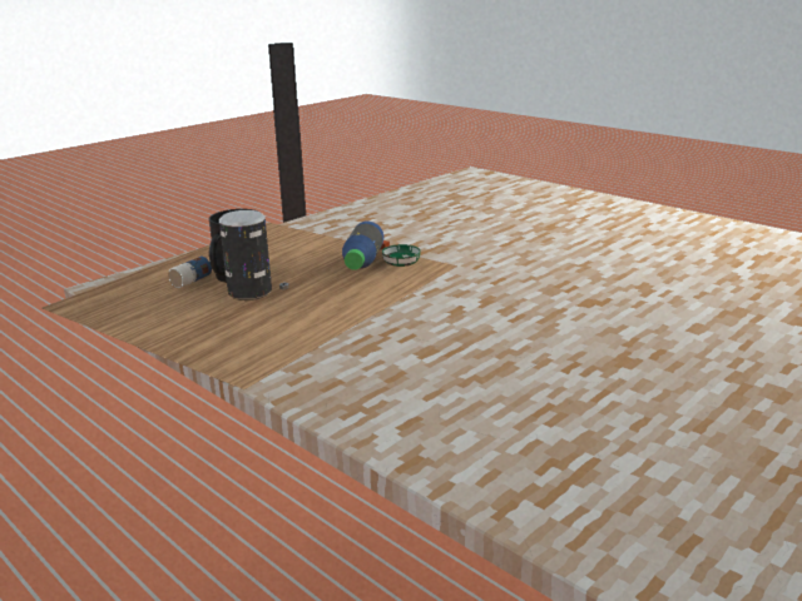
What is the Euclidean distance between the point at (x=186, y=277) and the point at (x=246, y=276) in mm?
120
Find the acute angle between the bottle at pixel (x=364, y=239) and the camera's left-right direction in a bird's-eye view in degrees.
81
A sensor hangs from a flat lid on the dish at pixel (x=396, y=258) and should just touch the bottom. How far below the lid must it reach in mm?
14
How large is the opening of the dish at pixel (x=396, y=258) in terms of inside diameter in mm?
60
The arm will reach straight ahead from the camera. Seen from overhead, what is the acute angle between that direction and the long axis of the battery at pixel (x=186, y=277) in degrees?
33
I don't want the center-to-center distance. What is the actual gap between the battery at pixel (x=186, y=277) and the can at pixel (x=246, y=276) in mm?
63
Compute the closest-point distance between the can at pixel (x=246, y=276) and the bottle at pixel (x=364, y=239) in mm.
119
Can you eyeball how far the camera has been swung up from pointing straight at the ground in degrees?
66
